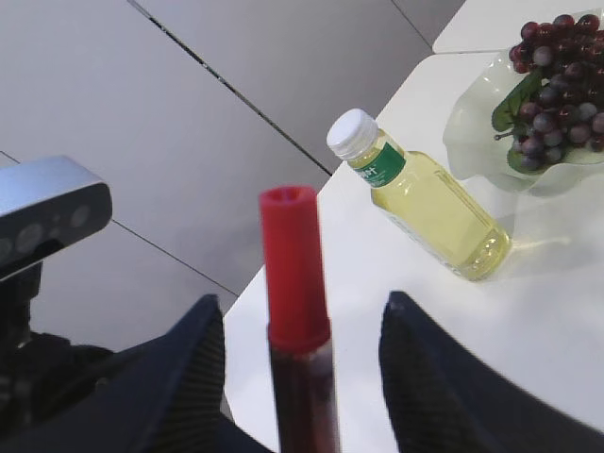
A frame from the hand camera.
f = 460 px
For this image, is the point at (x=415, y=124) less than 31 centimeters away from the camera?
Answer:
nope
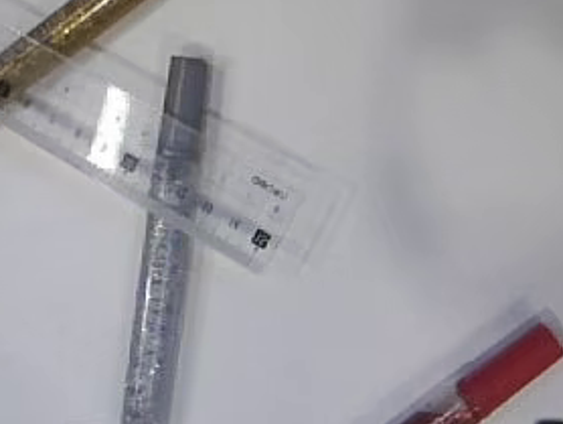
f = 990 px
For this image, is the point at (x=335, y=31) less than 60 centimeters away from the camera?
Answer:
yep
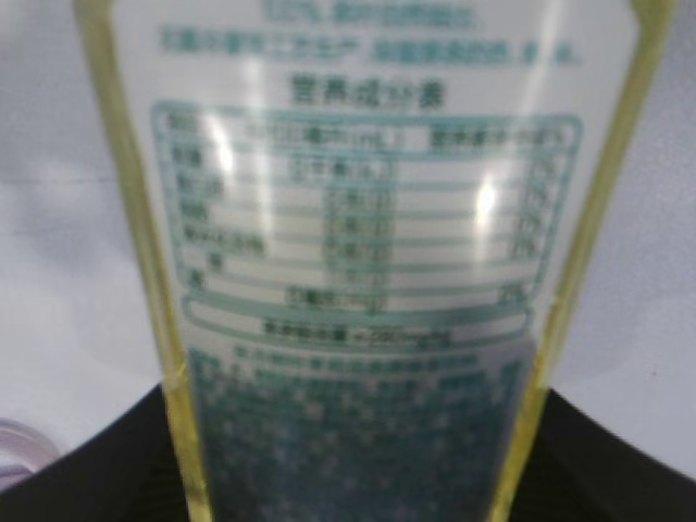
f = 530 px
For this image, is the point at (x=351, y=393) less than 10 centimeters away from the camera?
Answer:
yep
